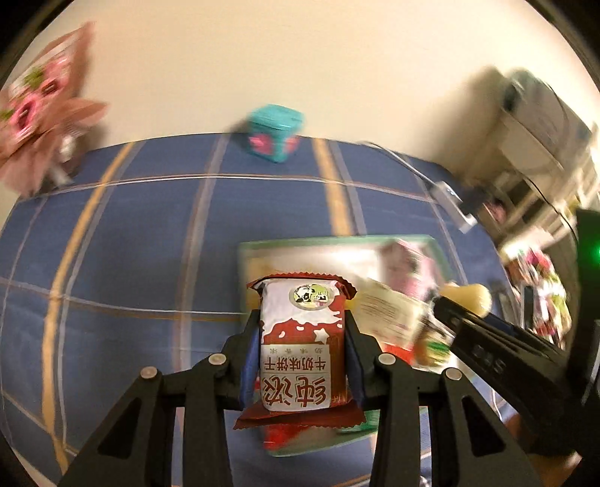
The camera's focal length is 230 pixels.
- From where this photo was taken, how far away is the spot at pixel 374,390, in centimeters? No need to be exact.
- 6 cm.
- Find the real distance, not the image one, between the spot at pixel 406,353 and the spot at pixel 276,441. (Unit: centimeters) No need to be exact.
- 16 cm.
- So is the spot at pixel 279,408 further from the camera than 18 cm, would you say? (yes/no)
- No.
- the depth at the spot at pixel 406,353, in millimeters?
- 221 mm.
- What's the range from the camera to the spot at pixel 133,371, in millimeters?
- 183 mm.
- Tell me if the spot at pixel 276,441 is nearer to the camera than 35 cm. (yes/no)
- Yes.
